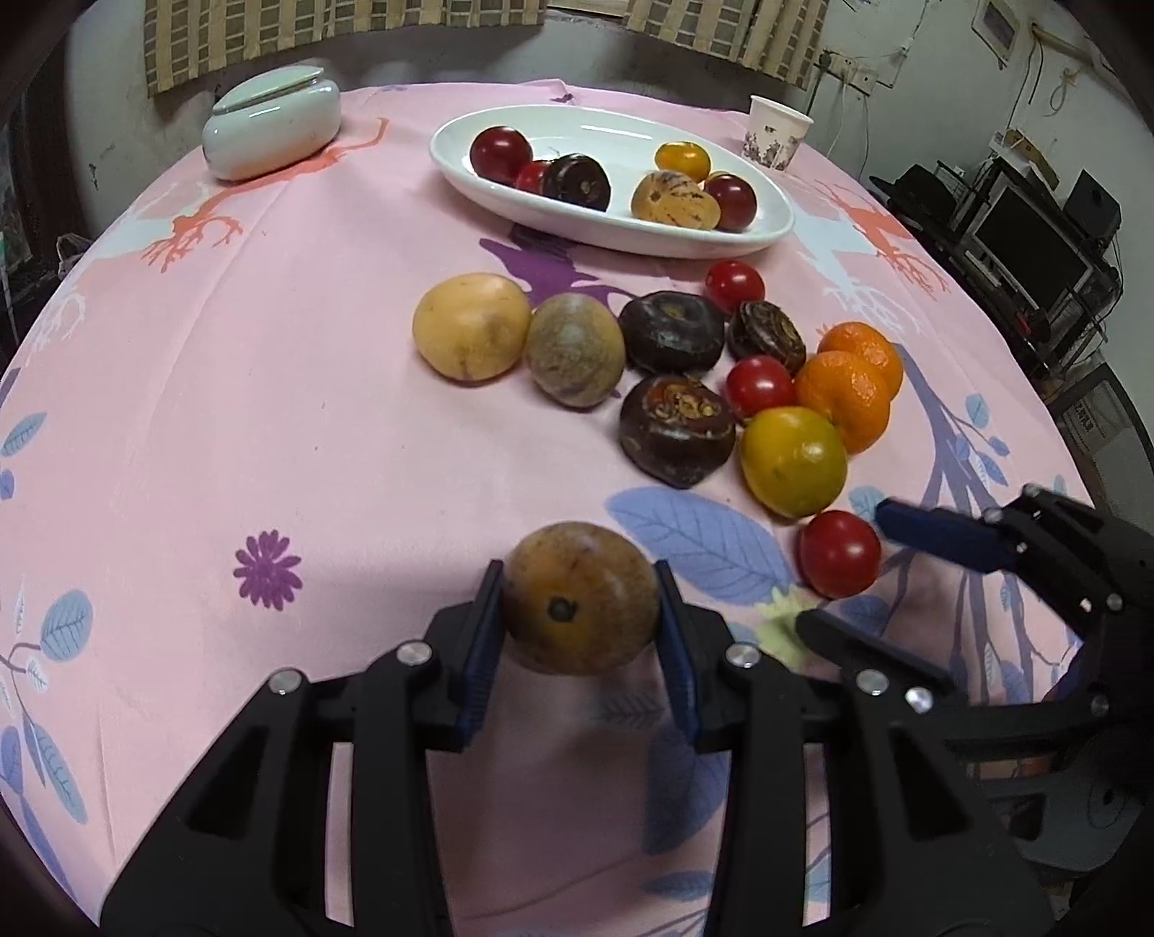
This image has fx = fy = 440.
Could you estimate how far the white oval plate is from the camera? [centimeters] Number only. 31.8
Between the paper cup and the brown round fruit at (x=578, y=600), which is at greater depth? paper cup
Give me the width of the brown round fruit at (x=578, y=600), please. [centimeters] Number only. 3.8
